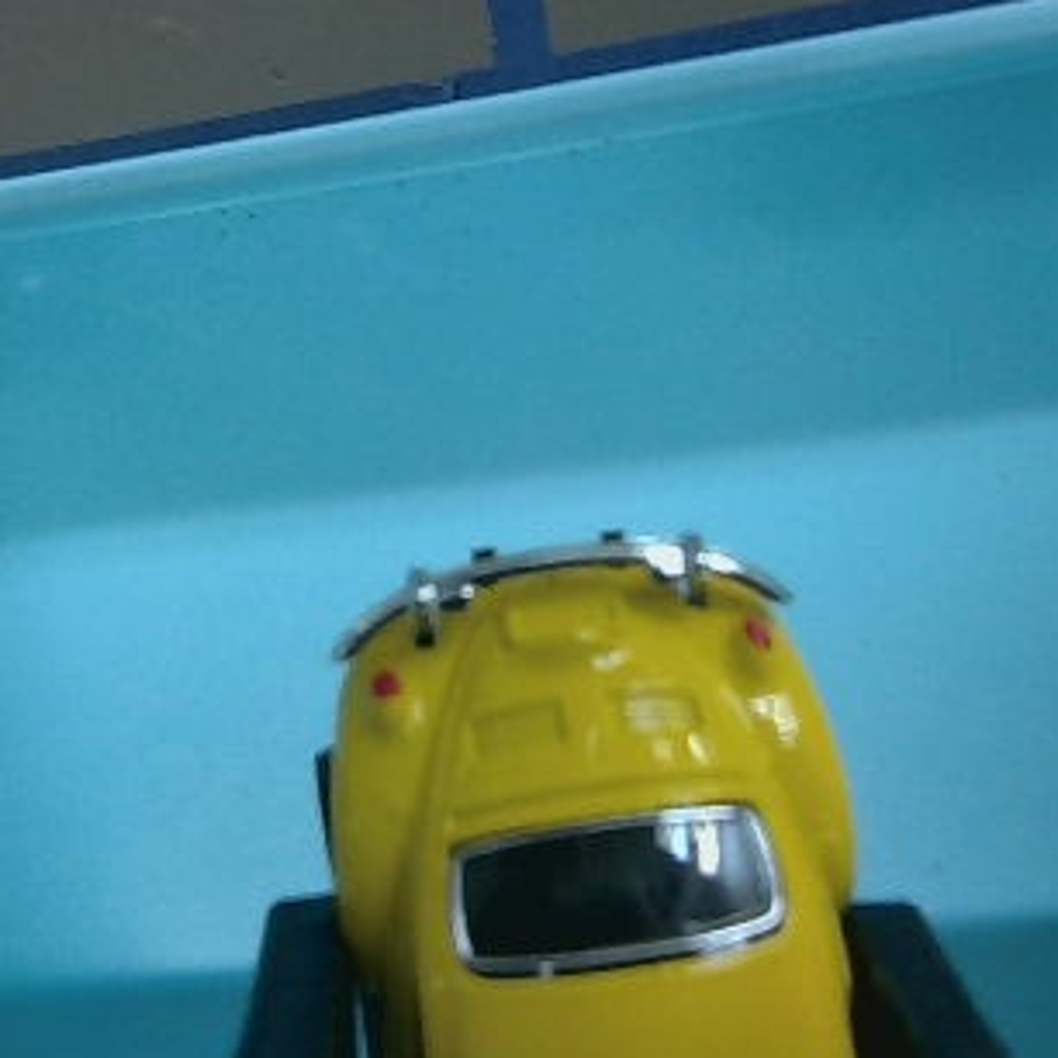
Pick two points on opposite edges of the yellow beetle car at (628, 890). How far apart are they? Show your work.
True span ≈ 4.4 cm
Edge pixels: (341, 901), (849, 882)
Span in pixels = √((849 − 341)² + (901 − 882)²) = 508 px
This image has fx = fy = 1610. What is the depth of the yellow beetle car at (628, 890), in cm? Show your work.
Distance from the camera = focal length × true span / span in pixels = 1610 × 4.4 / 508 = 13.9 cm
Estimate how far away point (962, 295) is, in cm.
28.1
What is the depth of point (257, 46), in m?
0.296
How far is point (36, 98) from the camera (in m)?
0.305
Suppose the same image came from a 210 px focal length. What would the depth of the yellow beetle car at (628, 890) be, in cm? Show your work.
Distance from the camera = focal length × true span / span in pixels = 210 × 4.4 / 508 = 1.8 cm
